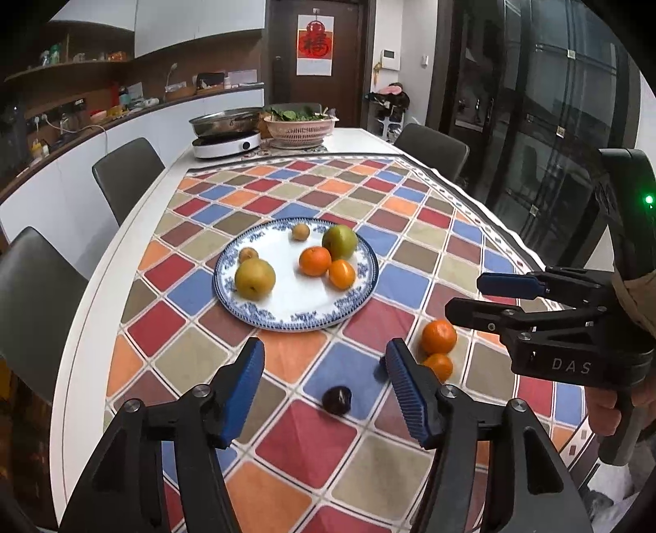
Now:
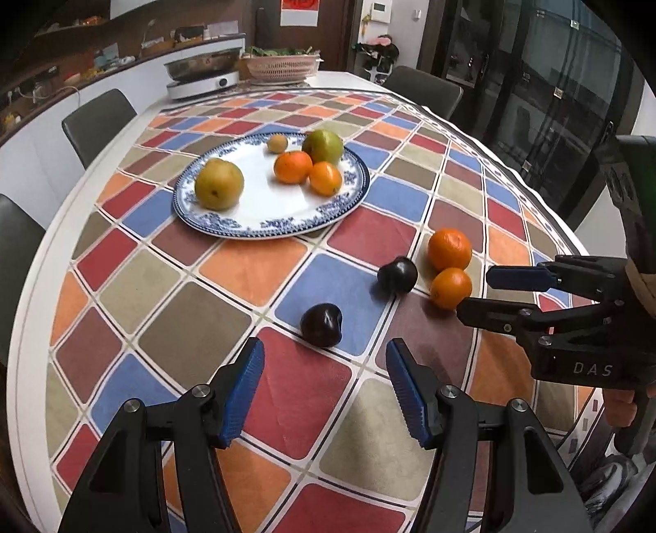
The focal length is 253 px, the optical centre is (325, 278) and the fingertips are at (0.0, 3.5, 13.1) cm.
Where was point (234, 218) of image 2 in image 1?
[269, 309]
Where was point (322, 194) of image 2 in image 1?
[338, 288]
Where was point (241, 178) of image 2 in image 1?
[273, 276]
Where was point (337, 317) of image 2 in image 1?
[348, 395]
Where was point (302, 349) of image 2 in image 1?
[322, 415]
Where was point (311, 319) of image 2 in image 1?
[329, 396]
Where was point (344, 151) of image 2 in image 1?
[358, 240]
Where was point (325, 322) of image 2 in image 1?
[339, 399]
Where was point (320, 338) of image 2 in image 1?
[336, 409]
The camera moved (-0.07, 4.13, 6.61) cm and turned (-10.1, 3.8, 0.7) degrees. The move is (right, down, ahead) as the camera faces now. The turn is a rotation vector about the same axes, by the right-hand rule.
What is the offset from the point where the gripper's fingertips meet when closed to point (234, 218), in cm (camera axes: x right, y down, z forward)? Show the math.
Match in image 1: (269, 309)
Lens distortion: too large to triangulate
Estimated depth ≈ 21.5 cm
Right of the camera ≈ -8.3 cm
Down from the camera ≈ -5.5 cm
From the fingertips = (right, down, depth) - fingertips = (-8.3, -5.5, 21.5) - (0.0, 3.5, 13.1) = (-8.3, -9.0, 8.4) cm
Would closing now pinch that exact spot? no
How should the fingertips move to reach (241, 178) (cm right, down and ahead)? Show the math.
Match in image 1: (273, 276)
Lens distortion: too large to triangulate
Estimated depth ≈ 21.6 cm
Right of the camera ≈ -7.9 cm
Down from the camera ≈ -9.4 cm
From the fingertips = (right, down, depth) - fingertips = (-7.9, -9.4, 21.6) - (0.0, 3.5, 13.1) = (-7.9, -12.9, 8.5) cm
Would closing now pinch that exact spot? no
